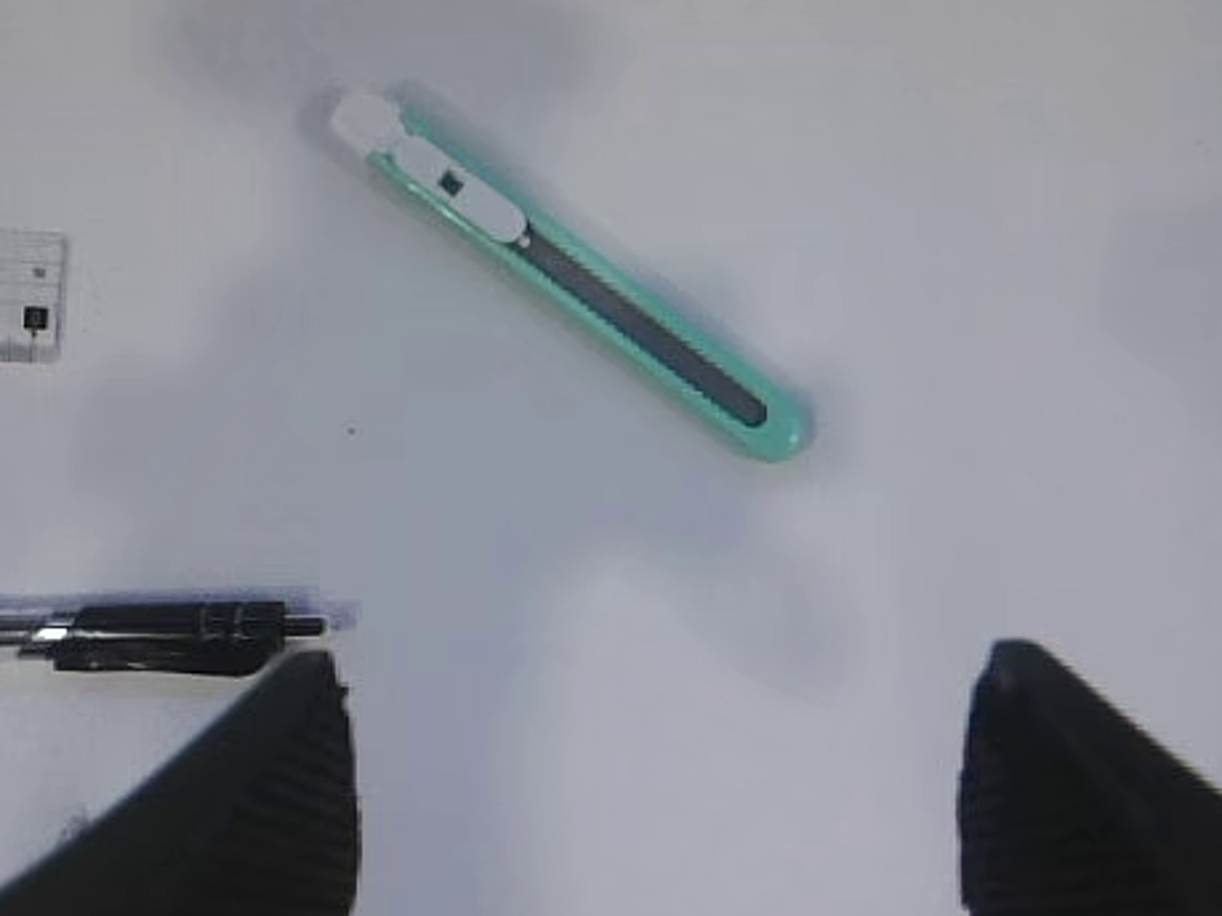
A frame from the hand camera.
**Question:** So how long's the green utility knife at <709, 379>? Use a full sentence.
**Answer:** The longest side of the green utility knife at <709, 379> is approximately 12.9 cm.

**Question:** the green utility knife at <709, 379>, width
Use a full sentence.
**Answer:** Edge to edge, the green utility knife at <709, 379> spans 1.5 cm.

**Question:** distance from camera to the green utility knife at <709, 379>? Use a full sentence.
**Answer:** The distance between the camera and the green utility knife at <709, 379> comes out to 29.1 cm.

